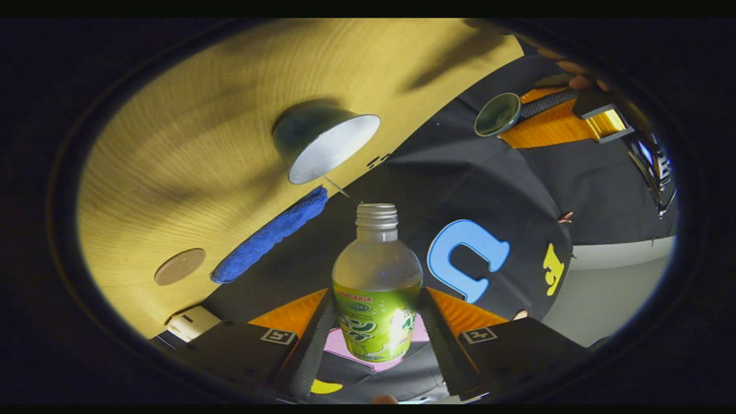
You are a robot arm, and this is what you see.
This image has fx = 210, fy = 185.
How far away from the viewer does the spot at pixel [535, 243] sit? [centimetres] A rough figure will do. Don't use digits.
Forty-eight centimetres.

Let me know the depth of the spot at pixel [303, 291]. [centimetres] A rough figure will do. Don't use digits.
Forty-two centimetres.

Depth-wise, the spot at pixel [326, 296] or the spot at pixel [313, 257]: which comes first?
The spot at pixel [326, 296].

